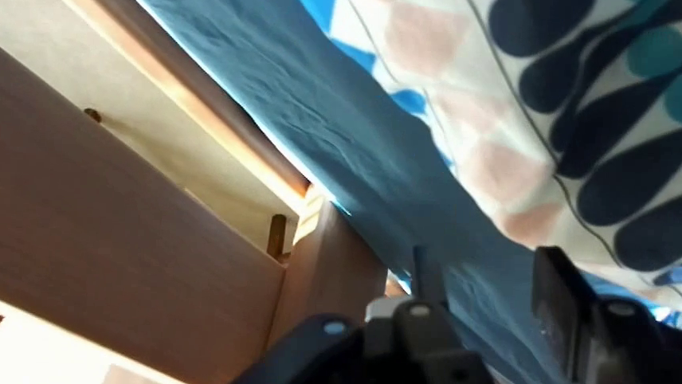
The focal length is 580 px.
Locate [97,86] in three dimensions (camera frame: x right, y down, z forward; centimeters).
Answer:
(-60.5, -26.3, 152.2)

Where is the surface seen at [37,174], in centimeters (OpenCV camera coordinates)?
(-18.6, -1.1, 37.6)

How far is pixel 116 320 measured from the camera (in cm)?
40.8

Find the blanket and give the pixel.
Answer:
(636, 228)

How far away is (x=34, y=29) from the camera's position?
4.399 feet

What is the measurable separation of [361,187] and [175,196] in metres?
0.159

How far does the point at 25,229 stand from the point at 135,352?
4.38 inches

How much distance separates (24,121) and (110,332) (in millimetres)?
146

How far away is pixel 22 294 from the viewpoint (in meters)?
0.363

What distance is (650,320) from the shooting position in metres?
0.119

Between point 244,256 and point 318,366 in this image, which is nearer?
point 318,366

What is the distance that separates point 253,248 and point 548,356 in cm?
48.4

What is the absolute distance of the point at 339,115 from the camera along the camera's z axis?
1.449 feet

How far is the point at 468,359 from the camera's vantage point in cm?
10.0

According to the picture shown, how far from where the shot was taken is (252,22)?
37.8 centimetres

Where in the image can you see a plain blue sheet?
(363, 140)

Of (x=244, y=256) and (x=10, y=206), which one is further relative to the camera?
(x=244, y=256)

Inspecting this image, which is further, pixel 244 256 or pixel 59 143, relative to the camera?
pixel 244 256

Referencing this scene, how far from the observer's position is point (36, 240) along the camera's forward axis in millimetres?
372
